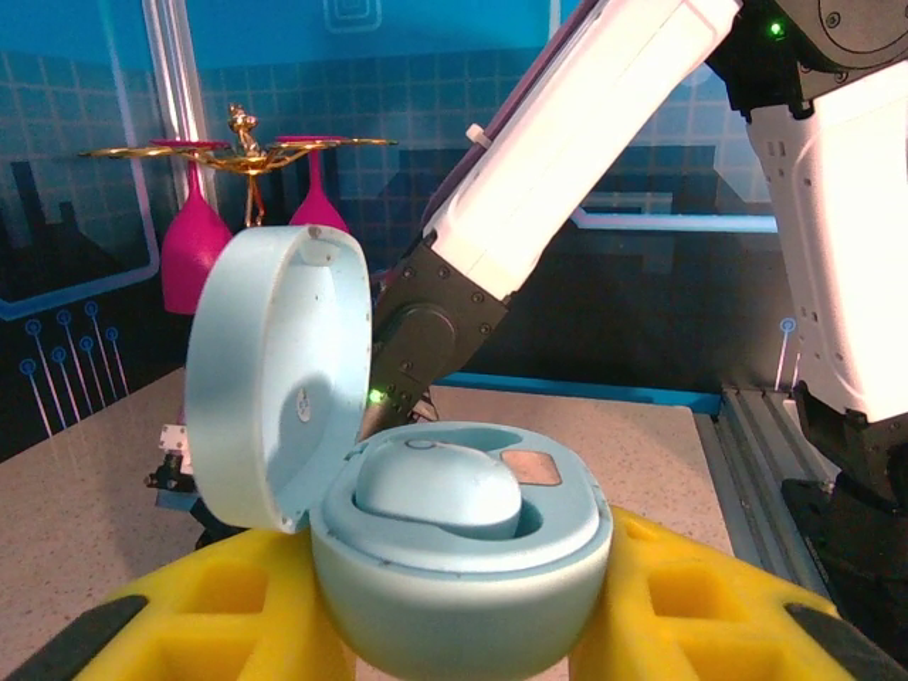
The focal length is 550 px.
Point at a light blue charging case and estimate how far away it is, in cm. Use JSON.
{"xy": [461, 568], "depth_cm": 5.6}
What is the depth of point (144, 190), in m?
0.731
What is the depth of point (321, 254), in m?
0.084
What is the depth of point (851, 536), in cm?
38.0
